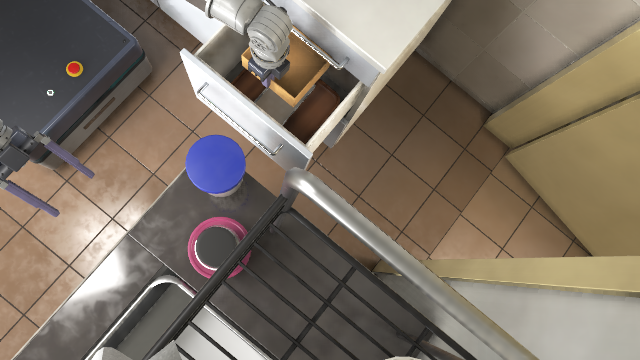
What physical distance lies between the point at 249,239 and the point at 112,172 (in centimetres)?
144.3

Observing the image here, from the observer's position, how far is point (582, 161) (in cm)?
152.6

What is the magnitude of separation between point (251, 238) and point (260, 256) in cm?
50.4

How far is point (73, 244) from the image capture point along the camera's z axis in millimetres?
1638

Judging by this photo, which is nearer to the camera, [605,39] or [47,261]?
[605,39]

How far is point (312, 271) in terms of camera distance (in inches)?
35.67

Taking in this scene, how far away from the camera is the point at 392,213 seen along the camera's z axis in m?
1.78

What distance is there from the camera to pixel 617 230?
161.8 cm

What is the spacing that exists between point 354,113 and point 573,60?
649 mm

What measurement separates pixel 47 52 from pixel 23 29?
0.330 feet

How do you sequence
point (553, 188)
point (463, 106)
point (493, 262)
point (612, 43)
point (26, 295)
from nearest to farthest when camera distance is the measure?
point (493, 262) < point (612, 43) < point (26, 295) < point (553, 188) < point (463, 106)

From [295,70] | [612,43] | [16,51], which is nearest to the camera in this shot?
[295,70]

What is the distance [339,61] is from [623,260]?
27.53 inches

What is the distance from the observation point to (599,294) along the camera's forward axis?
22.96 inches

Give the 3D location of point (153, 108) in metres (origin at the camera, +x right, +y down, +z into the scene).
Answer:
(-0.586, -0.252, 1.744)

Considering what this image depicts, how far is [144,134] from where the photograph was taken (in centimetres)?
172.5

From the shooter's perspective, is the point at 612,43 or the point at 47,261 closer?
the point at 612,43

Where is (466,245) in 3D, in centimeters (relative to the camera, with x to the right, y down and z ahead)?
(53.2, 23.8, 179.8)

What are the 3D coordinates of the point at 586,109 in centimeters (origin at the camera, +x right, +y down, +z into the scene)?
(76.9, -20.3, 142.9)

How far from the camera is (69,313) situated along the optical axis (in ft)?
2.77

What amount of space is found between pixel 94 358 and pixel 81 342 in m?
0.58

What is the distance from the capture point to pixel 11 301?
1.59m

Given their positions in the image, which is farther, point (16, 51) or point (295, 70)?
point (16, 51)
